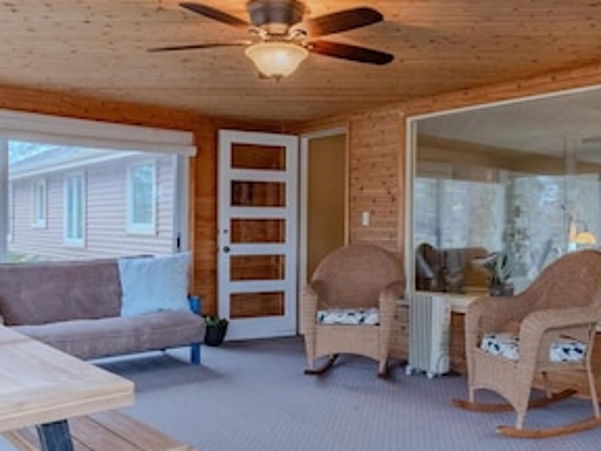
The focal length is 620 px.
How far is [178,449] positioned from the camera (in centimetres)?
204

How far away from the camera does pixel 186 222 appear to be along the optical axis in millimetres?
6227

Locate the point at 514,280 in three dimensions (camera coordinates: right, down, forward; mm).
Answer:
(1726, 446, 4805)

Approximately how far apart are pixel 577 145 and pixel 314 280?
2373 millimetres

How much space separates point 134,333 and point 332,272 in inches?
64.1

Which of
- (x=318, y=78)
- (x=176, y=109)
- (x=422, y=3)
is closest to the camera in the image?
(x=422, y=3)

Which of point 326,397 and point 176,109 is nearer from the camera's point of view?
point 326,397

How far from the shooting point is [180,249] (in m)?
6.21

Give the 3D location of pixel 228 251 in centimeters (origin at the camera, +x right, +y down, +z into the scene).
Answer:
(-70, 27, 642)

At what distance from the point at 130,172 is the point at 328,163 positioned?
222 centimetres

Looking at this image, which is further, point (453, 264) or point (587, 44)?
point (453, 264)

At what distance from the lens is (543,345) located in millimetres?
3463

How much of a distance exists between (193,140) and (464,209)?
2.71 metres

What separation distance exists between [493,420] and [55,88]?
425 cm

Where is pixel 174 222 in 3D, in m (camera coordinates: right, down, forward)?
(-1.20, -0.02, 6.26)

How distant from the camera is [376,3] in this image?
3.10 metres

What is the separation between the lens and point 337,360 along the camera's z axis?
531cm

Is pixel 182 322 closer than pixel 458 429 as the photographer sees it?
No

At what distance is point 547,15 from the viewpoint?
3.17 metres

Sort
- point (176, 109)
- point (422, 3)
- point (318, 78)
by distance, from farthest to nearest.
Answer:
point (176, 109) > point (318, 78) > point (422, 3)

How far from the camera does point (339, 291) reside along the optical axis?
5.26 m

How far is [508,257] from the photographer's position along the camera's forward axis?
4915 mm

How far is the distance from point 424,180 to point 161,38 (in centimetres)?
261
